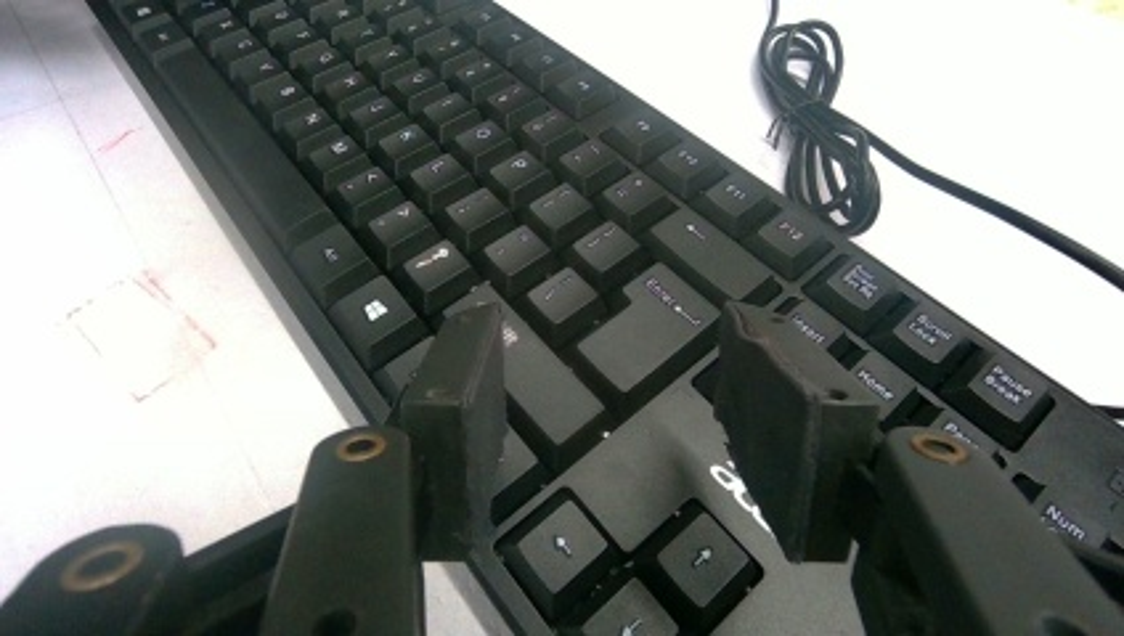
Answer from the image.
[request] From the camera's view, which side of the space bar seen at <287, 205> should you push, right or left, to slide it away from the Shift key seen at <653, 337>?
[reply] right
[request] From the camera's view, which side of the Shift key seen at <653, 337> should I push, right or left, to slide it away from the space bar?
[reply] left
